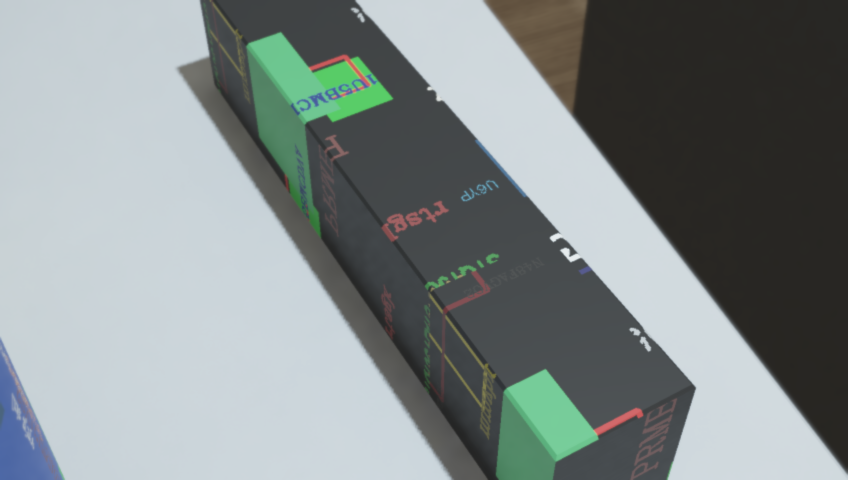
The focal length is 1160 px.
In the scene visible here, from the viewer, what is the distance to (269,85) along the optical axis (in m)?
0.324

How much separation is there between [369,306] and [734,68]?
68.0 cm

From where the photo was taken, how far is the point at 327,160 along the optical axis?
302 millimetres

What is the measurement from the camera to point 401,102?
31.3 cm

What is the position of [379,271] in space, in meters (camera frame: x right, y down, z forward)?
(-0.012, 0.008, 0.299)

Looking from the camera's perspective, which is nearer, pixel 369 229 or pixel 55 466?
pixel 55 466

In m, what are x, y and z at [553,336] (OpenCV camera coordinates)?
(0.029, 0.022, 0.260)

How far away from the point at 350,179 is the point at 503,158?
0.266 feet

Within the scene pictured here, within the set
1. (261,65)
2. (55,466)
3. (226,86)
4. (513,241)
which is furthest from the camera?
(226,86)

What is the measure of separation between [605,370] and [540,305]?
0.074 feet

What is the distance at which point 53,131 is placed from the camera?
369mm

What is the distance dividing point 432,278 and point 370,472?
0.175ft

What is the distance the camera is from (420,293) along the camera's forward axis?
276mm

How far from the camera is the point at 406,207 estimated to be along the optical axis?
28.7 centimetres

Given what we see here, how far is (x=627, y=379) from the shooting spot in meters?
0.253

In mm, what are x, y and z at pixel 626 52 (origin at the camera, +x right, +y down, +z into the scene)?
(190, -176, 1086)

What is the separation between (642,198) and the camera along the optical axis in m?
1.146

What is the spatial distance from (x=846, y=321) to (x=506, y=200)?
676 millimetres

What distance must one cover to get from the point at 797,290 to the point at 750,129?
0.136m

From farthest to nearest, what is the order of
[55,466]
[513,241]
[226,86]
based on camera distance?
[226,86] > [513,241] > [55,466]

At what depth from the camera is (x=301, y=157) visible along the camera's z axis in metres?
0.323

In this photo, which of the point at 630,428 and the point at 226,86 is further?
the point at 226,86

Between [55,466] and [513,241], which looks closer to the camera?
[55,466]
